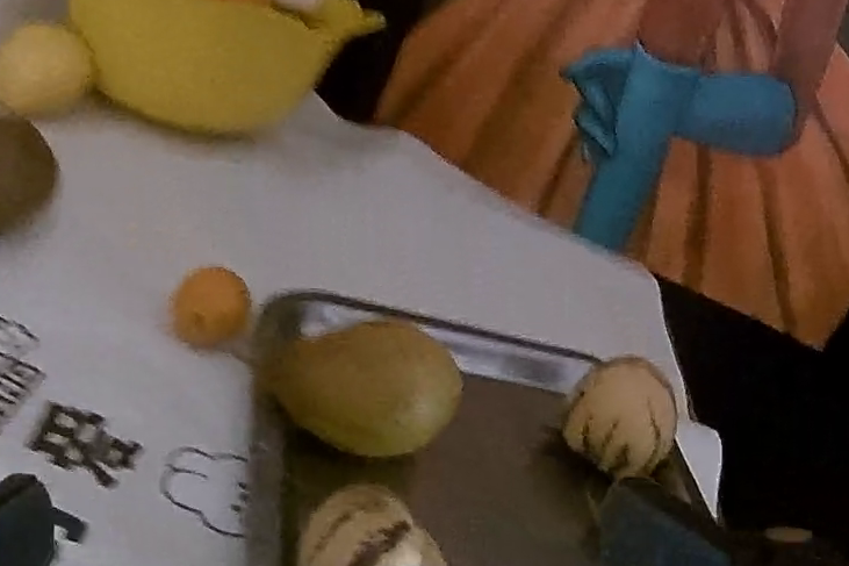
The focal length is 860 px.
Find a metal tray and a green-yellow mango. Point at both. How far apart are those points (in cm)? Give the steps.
Metal tray: at (506, 516), depth ≈ 33.9 cm
Green-yellow mango: at (367, 388), depth ≈ 31.9 cm
Difference across the image ≈ 8.2 cm
Depth difference = 33.9 - 31.9 = 2.0 cm
Straight-line distance = √(difference across the image² + depth difference²) = √(8.2² + 2.0²) = 8.4 cm
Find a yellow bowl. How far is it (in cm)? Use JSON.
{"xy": [204, 51], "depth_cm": 49.1}
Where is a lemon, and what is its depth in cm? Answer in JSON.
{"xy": [42, 69], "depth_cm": 47.1}
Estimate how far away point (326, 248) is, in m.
0.49
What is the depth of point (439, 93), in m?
0.89
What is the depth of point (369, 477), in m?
0.33
